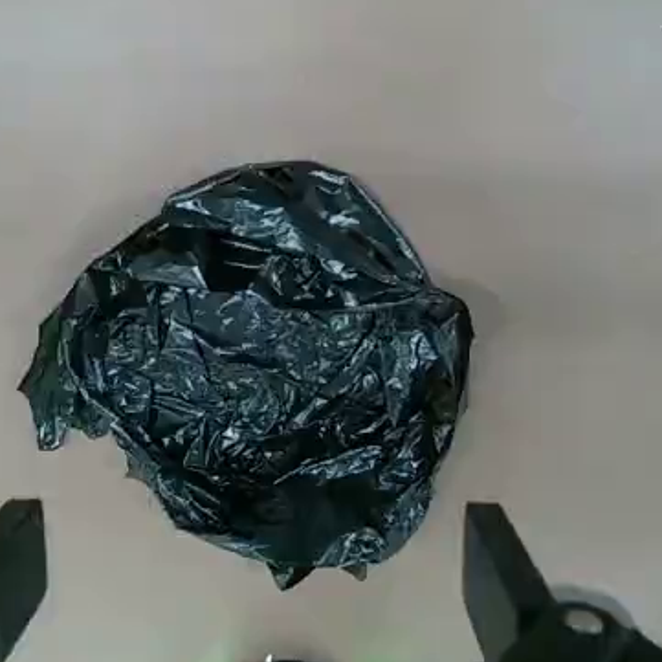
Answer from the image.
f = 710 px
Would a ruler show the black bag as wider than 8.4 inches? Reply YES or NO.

YES.

